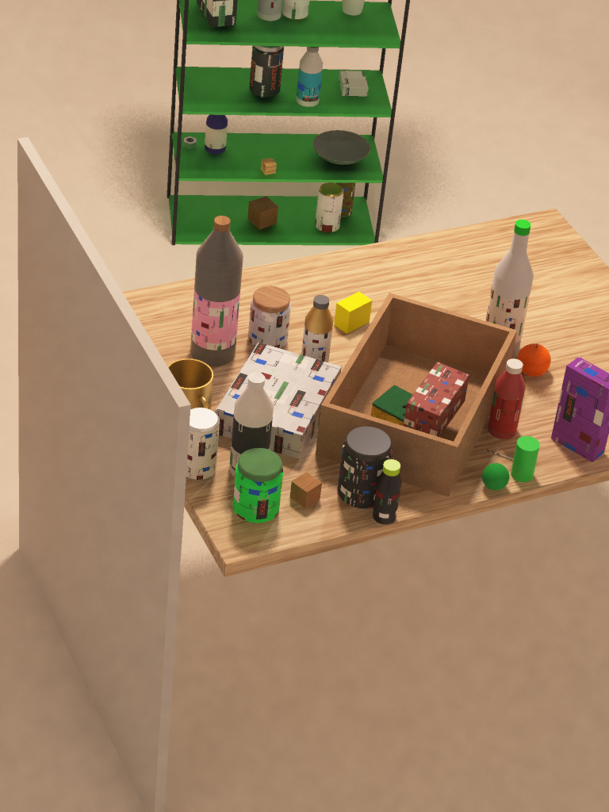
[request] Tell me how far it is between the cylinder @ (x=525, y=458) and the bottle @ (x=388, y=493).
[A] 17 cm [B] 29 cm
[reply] B
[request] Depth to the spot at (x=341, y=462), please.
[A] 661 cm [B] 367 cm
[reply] B
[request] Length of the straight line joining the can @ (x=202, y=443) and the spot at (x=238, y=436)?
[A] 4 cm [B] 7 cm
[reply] B
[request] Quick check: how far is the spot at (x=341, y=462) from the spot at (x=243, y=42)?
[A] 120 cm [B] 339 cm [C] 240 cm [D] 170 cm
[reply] D
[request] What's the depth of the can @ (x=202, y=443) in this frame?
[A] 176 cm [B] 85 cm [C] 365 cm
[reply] C
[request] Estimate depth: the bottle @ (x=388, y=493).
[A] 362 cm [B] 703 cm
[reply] A
